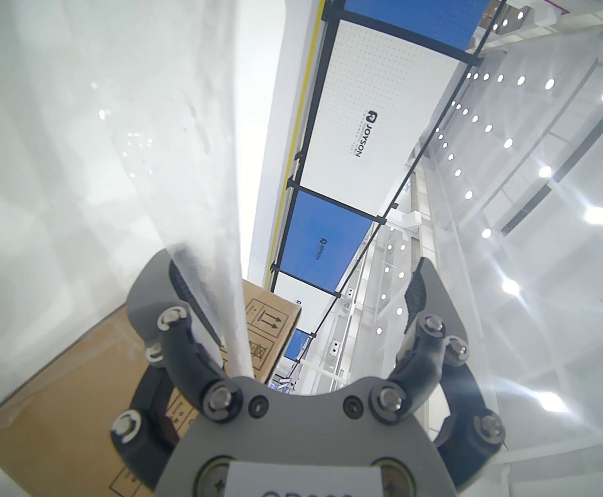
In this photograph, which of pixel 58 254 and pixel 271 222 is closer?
pixel 58 254

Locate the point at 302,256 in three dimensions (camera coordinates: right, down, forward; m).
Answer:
(-0.061, 0.113, 3.236)

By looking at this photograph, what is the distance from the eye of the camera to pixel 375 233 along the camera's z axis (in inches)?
102.95

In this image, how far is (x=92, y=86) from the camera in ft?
0.405

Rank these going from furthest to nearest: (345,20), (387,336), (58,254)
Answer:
(387,336), (345,20), (58,254)

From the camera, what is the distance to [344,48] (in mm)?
1690

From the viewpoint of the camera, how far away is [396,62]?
1635mm

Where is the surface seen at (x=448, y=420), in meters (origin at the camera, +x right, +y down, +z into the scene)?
(0.045, 0.055, 0.067)

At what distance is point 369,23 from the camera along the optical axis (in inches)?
60.81

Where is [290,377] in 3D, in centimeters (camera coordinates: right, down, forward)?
(-43.3, 340.2, 586.7)

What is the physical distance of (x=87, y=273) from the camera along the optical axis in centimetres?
17.1

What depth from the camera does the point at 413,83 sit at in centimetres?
167.8

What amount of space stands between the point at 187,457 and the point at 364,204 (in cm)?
252.9

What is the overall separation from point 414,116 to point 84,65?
2210mm

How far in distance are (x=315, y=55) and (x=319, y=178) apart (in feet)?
3.453

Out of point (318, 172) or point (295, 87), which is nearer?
point (295, 87)

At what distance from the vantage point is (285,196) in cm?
271.2

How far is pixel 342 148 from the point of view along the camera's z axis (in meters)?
2.154

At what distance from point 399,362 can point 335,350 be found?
6.754 m

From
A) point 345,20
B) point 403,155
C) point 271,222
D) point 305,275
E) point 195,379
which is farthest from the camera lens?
point 305,275

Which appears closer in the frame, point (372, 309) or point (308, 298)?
point (308, 298)

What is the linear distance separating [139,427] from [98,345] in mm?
186

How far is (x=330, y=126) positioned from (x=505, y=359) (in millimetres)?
4828
